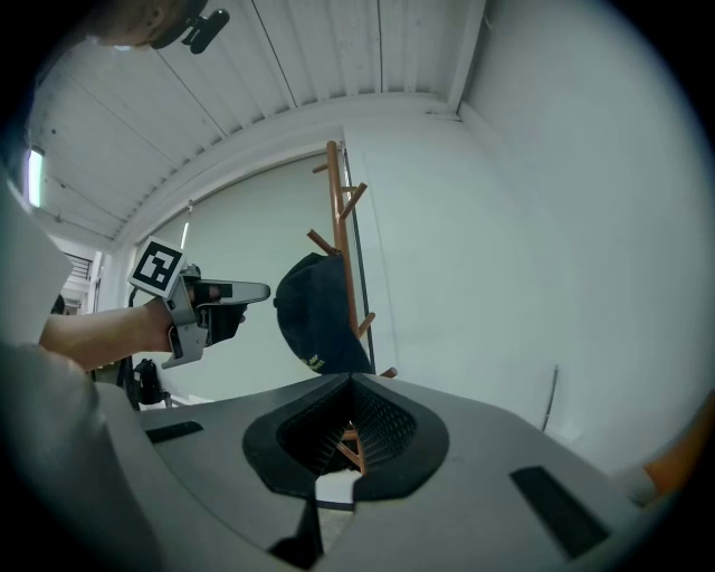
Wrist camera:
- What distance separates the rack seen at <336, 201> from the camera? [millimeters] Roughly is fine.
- 385 millimeters, roughly.
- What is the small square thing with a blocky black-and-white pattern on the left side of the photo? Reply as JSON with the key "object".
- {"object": "fiducial marker"}
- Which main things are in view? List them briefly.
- cap, wooden coat rack, grippers, person's arm, marker
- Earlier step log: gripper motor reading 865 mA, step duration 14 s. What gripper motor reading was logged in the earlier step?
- 865 mA
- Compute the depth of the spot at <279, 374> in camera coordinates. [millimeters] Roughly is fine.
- 874 millimeters or so.
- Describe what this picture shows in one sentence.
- A fisheye view over a grey gripper shows a dark cap on a wooden coat rack in a white room, with a person's hand in a second gripper reaching toward it.
